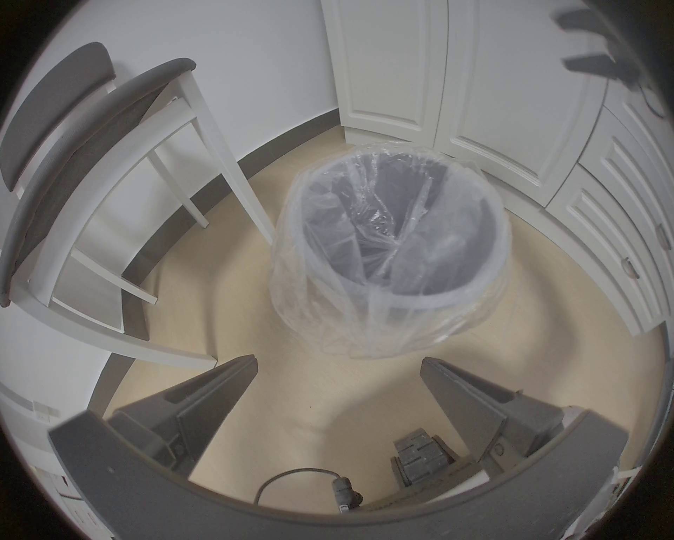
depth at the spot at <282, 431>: 268 mm
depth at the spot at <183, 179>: 482 mm
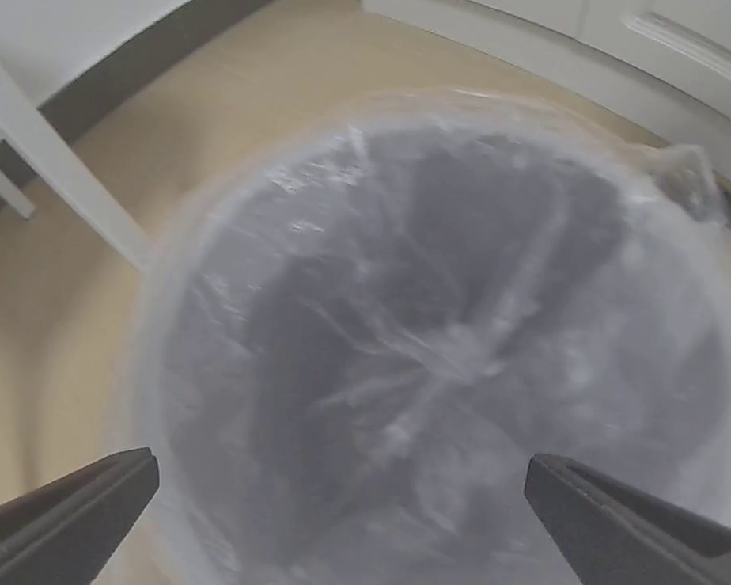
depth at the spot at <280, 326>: 195 mm
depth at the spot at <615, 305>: 170 mm
